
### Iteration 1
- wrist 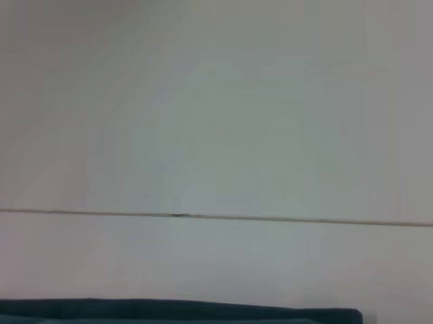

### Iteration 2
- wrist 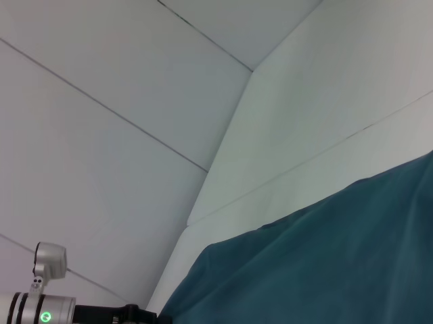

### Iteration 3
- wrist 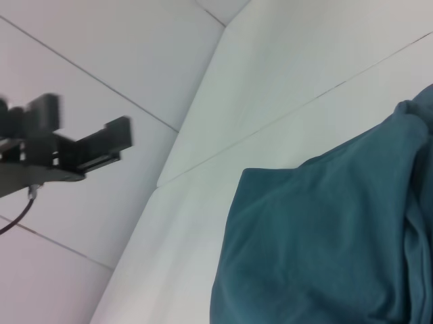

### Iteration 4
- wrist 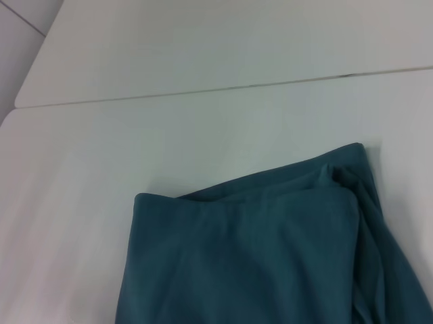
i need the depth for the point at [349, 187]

365 mm

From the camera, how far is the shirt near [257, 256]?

379 mm

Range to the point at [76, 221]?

568 mm

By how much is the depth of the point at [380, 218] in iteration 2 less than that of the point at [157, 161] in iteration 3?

703 mm

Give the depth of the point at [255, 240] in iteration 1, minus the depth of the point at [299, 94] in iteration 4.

-131 mm

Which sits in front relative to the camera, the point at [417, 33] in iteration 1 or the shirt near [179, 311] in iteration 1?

the shirt near [179, 311] in iteration 1

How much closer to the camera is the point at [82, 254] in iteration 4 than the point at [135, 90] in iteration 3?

573 mm

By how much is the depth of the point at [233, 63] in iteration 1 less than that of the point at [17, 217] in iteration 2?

418 mm

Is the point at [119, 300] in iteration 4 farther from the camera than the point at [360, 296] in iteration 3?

yes

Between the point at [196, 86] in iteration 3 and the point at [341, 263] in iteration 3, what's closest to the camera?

the point at [341, 263] in iteration 3

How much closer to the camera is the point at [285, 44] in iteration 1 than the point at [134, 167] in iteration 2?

559 mm

